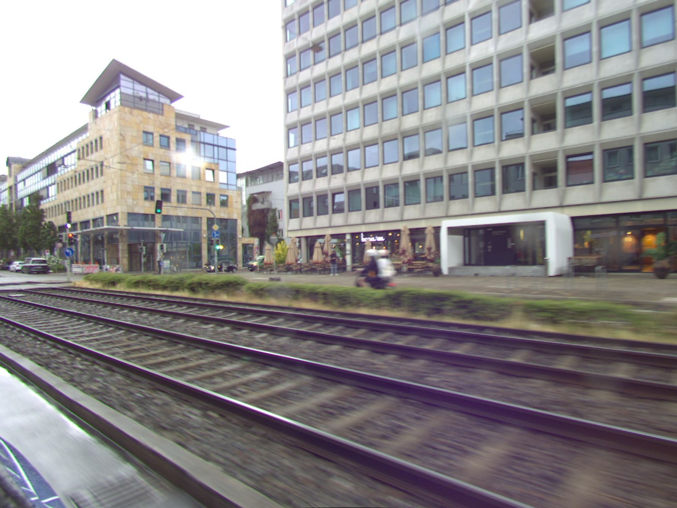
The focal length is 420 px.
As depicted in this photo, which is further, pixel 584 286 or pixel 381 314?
pixel 584 286

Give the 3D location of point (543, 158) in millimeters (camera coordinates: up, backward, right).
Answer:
(5540, -24945, 12318)

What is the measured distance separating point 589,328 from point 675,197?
61.9ft

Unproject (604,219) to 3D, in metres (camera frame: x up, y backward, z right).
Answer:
(1.90, -23.89, 15.35)

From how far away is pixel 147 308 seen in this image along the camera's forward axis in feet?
47.8

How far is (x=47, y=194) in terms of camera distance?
231 ft

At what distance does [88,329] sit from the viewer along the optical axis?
33.7ft

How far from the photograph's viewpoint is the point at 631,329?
22.8 ft

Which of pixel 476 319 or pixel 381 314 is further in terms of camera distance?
pixel 381 314

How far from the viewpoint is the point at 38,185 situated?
74955mm

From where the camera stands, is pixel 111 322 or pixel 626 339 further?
pixel 111 322

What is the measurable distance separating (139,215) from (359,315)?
49.1 meters

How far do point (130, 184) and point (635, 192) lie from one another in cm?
5037

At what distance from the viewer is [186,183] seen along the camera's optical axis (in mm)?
56521

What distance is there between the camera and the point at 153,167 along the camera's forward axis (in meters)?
53.6

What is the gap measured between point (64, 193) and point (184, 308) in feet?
208

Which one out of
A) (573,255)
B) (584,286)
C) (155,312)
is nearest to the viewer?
(155,312)

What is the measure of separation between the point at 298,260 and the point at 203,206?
2613 centimetres

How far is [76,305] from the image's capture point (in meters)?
16.4

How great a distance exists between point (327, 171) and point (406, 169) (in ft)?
26.8

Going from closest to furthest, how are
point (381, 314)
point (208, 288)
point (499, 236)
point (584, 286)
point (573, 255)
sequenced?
point (381, 314)
point (208, 288)
point (584, 286)
point (573, 255)
point (499, 236)

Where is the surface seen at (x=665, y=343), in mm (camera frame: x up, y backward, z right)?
(-1258, -5971, 4729)

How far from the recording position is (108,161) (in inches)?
2079
